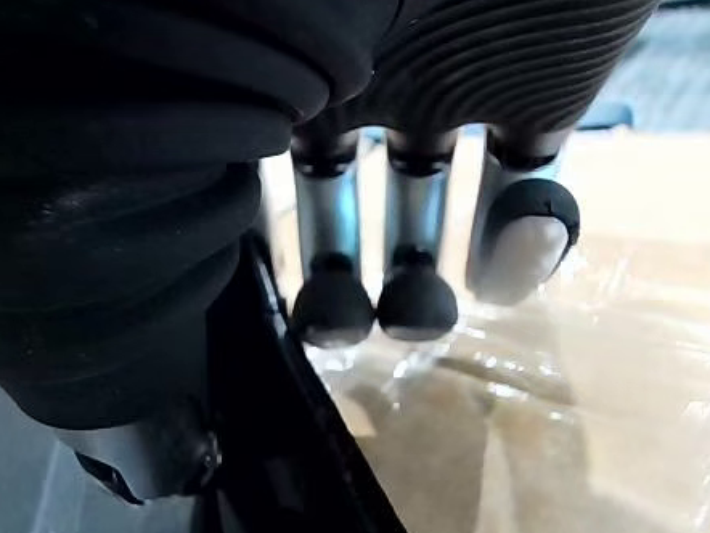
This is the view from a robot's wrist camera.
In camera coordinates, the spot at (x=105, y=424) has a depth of 2.9in.
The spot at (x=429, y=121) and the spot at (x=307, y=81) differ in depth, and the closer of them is the spot at (x=307, y=81).
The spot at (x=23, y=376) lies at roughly 2.5in from the camera.
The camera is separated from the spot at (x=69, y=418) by 2.9in.
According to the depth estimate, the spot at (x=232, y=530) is 3.5in from the camera.
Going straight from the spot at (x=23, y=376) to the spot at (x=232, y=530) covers 2.0in.
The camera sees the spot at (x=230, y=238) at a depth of 2.9in.
